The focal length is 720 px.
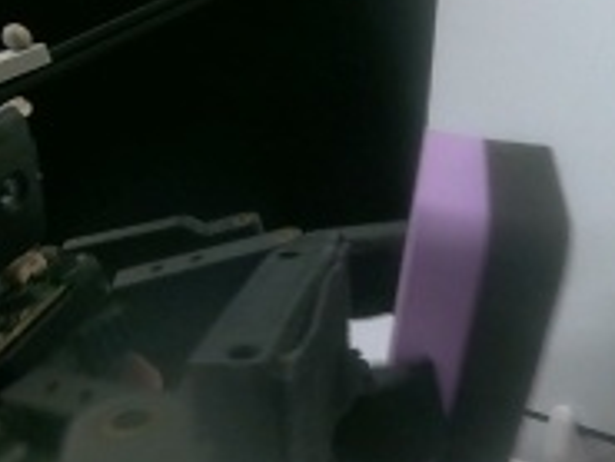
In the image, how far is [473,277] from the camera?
0.393ft

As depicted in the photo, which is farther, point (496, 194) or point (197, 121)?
point (197, 121)

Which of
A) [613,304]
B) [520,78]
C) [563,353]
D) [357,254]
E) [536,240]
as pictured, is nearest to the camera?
[536,240]

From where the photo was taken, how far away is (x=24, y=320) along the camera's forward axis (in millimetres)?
174

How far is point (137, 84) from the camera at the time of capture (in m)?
0.983

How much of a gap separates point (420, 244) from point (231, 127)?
93.0cm

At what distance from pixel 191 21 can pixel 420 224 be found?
0.919 metres

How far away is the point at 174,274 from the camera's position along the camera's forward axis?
19.2 centimetres

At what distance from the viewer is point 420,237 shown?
4.80 inches

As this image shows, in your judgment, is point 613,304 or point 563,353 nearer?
point 613,304

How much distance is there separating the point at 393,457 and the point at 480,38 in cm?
26.2

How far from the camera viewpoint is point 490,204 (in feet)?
0.396

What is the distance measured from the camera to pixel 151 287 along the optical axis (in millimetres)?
192

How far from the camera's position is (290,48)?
1040mm

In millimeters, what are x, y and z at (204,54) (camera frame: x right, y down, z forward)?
(-129, -232, 1001)

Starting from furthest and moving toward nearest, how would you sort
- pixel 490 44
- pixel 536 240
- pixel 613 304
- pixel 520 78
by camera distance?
1. pixel 490 44
2. pixel 520 78
3. pixel 613 304
4. pixel 536 240

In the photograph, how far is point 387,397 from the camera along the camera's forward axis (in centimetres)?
12.7

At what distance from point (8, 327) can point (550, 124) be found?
211 millimetres

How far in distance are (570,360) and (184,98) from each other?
81.8 centimetres

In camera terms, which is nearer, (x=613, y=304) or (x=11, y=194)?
(x=11, y=194)

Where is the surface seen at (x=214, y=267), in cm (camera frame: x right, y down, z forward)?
(-2.2, 0.9, 19.2)

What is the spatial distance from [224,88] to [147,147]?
12.7cm

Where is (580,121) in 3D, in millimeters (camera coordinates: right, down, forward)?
(107, -44, 271)
